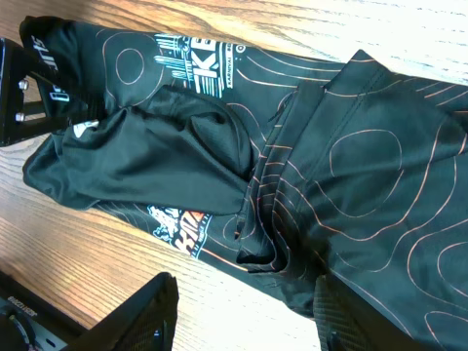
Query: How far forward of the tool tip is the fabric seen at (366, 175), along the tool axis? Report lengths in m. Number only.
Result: 0.118
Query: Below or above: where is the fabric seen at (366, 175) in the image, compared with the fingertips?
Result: above
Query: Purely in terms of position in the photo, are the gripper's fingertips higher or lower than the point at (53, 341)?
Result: higher
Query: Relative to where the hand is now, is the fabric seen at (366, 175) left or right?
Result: right
